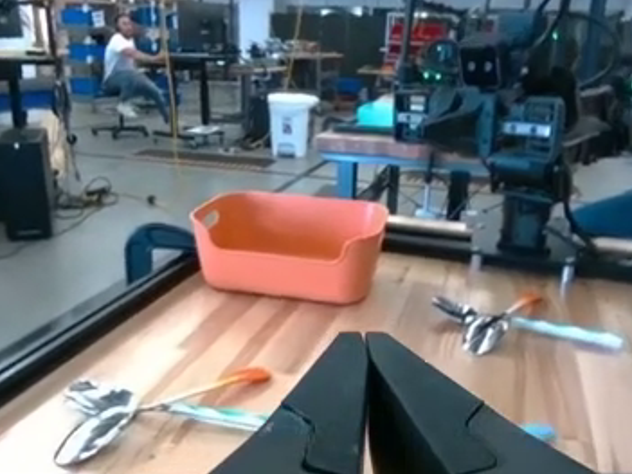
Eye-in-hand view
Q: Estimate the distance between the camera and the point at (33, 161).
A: Approx. 11.1 feet.
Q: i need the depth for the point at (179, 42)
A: Approx. 16.6 feet.
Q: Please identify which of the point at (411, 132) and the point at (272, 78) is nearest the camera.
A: The point at (411, 132).
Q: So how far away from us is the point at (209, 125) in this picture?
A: Approx. 17.8 feet.
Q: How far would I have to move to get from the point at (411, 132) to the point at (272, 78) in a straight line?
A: Approx. 15.8 feet.
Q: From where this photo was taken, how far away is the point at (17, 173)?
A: Approx. 11.1 feet.
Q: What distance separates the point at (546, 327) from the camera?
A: Approx. 1.8 feet.
